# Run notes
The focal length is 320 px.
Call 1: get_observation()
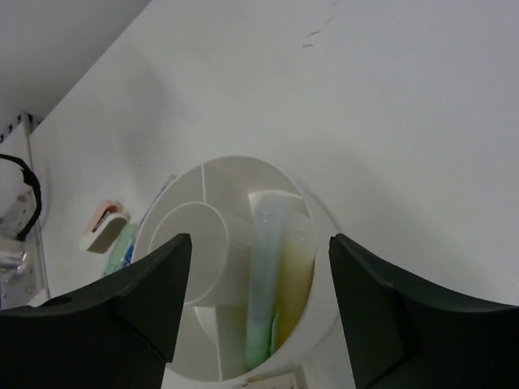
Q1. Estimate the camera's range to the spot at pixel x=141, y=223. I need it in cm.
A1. 39.0 centimeters

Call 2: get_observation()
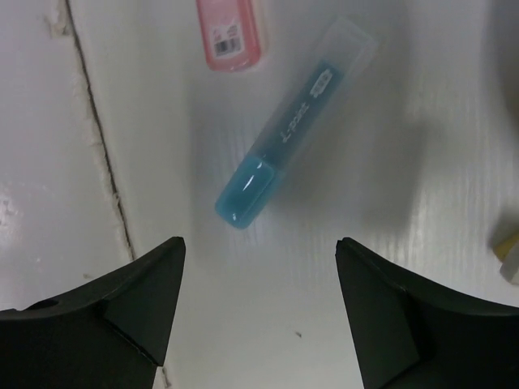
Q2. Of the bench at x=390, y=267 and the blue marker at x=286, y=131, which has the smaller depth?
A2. the bench

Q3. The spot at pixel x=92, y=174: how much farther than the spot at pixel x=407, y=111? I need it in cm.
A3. 6.0 centimeters

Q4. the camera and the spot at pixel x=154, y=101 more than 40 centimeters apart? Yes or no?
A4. no

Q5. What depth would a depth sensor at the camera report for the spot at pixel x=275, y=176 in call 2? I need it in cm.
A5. 16.1 centimeters

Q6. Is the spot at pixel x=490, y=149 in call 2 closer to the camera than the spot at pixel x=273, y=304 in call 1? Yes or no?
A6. yes

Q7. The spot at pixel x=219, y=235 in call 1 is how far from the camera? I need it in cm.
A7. 18.4 centimeters

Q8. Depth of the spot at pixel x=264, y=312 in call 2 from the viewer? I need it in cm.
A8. 20.5 centimeters

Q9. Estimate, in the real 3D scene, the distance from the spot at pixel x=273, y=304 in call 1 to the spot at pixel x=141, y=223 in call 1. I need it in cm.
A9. 25.9 centimeters

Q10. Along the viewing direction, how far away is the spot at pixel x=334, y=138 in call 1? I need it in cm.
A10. 30.0 centimeters

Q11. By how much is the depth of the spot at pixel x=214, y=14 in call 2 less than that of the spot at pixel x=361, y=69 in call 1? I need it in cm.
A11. 16.3 centimeters

